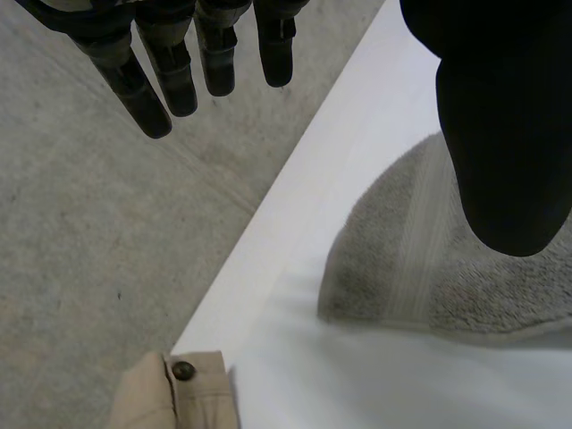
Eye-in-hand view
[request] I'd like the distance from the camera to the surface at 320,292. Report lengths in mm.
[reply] 293
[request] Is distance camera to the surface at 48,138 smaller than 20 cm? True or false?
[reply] False
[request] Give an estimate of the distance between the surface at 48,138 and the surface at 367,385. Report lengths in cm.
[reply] 44.5
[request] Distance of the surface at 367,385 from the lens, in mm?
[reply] 214
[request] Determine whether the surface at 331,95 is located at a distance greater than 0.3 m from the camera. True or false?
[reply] True
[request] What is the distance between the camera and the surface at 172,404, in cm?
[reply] 21.7
